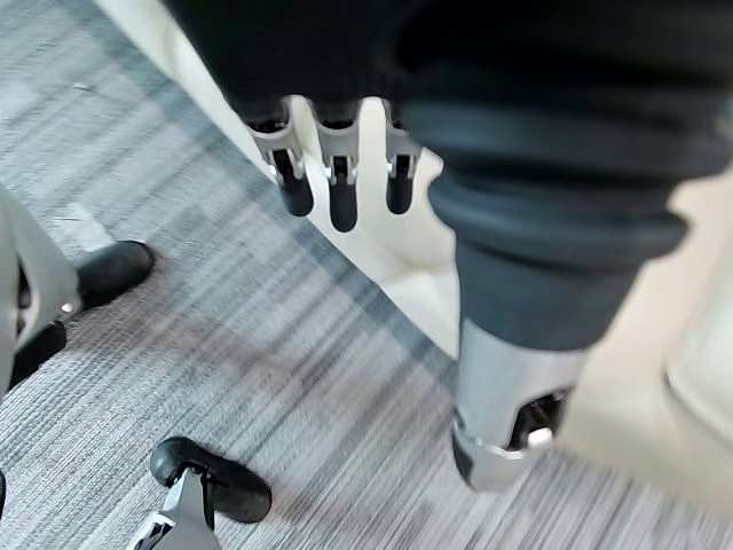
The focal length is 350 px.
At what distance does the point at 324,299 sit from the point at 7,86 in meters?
0.604

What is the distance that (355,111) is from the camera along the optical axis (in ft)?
0.311

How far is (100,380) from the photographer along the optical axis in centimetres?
51.7

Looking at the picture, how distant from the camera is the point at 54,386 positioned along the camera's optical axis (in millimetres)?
501

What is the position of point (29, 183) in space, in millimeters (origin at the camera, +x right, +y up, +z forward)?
(-530, 153, 526)

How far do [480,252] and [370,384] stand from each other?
0.595 metres

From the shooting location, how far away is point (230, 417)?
1.823 feet

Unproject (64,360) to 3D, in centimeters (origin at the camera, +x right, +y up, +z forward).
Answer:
(-45.7, -11.2, 50.8)

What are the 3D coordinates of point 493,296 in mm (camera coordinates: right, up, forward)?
(21, -2, 62)

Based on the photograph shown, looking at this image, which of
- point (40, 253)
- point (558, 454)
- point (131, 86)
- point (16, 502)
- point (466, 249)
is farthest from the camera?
point (558, 454)

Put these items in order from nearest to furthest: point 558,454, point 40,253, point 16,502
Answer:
point 40,253
point 16,502
point 558,454

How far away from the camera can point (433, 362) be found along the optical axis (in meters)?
0.669

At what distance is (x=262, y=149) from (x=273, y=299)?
49.0 centimetres

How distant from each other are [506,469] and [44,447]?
67.8cm

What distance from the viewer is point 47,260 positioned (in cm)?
34.6

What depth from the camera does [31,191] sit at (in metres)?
0.526

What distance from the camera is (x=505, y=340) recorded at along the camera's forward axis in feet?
0.213

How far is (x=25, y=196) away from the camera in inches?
20.56

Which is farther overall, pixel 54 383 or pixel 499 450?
pixel 54 383

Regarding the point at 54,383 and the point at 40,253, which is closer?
the point at 40,253

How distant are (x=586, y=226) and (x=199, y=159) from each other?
67.8 centimetres

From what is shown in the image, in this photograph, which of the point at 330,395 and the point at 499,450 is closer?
the point at 499,450

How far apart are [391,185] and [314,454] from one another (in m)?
0.541
